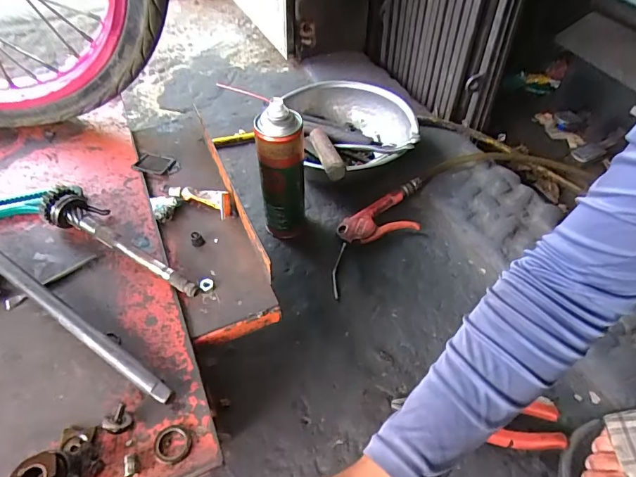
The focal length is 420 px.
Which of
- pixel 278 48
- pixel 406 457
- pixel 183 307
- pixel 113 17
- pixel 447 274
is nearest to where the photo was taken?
pixel 406 457

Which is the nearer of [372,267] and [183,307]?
[183,307]

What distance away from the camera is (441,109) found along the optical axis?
94.1cm

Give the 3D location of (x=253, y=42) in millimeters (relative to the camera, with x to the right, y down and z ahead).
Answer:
(-176, -535, 1152)

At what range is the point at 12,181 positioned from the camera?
51.6 cm

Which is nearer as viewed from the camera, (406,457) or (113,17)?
(406,457)

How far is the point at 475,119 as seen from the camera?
87.2cm

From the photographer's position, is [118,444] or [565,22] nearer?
[118,444]

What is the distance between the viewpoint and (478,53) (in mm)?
810

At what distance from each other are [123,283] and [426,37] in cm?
83.5

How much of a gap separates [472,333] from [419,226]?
331 mm

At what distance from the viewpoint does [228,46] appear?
110.6 centimetres

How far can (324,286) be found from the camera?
61.7 cm

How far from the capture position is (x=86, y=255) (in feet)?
1.45

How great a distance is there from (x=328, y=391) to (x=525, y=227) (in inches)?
15.46

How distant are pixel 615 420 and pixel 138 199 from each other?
0.58m

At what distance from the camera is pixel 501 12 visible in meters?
0.74

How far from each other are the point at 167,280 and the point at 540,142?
94.6 centimetres

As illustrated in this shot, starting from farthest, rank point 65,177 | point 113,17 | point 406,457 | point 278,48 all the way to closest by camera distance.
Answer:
point 278,48 → point 65,177 → point 113,17 → point 406,457

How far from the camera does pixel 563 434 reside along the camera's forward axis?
1.512 ft

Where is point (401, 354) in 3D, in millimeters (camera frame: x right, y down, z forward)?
(109, 151, 552)

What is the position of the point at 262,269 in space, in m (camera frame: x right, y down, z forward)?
(-0.059, 0.033, 0.441)

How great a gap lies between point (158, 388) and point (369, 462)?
17.7 centimetres
